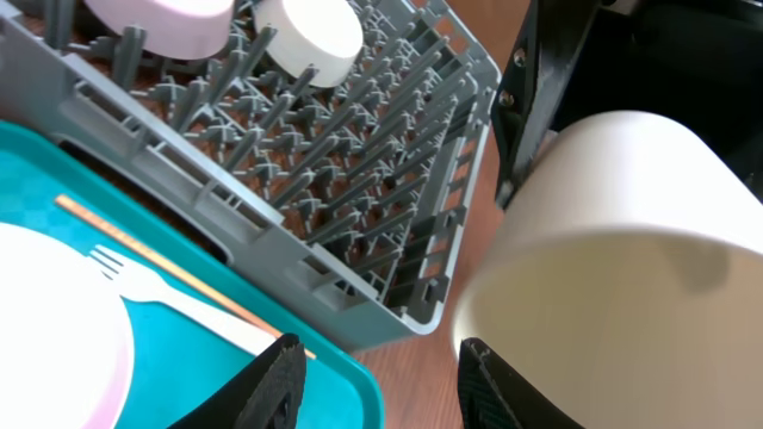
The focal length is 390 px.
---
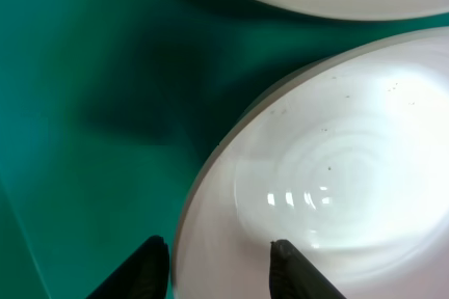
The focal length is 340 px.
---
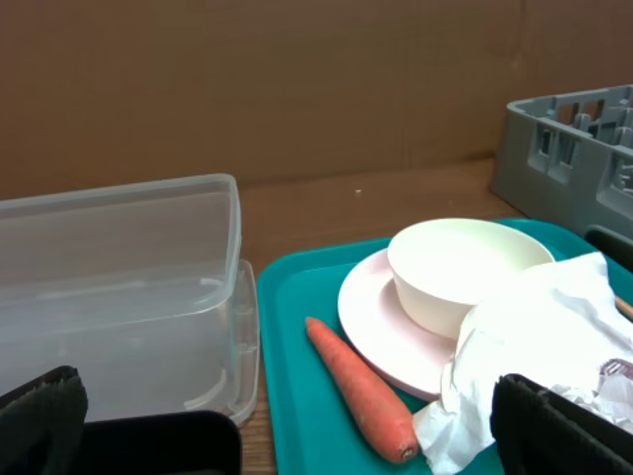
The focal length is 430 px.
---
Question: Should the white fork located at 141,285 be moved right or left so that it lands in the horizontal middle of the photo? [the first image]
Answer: right

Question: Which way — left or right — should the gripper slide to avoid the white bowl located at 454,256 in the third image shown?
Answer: left

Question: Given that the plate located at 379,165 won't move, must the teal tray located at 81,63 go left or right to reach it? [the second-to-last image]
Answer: right

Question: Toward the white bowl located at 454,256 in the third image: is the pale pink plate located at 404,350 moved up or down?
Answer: up

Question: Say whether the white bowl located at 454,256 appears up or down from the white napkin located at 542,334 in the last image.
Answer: up

